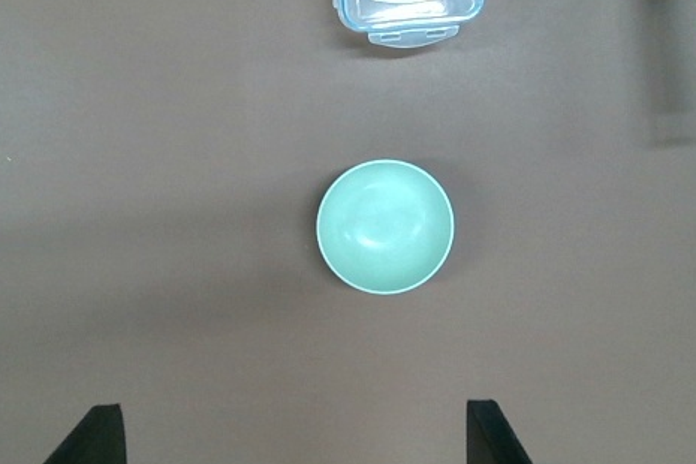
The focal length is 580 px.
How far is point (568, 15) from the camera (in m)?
0.582
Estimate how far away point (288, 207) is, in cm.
62.3
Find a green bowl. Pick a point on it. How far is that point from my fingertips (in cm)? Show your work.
Where the fingertips would meet: at (296, 412), depth ≈ 16.4 cm
Green bowl: at (385, 214), depth ≈ 61.5 cm
Ahead = object depth - fingertip depth = 61.5 - 16.4 = 45.1 cm
Right of the fingertips ≈ 6.5 cm
Down from the fingertips ≈ -4.6 cm
Total distance = sqrt(ahead^2 + right^2 + down^2) = sqrt(45.1^2 + 6.5^2 + (-4.6)^2) = 45.8 cm
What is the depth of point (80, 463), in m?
0.123
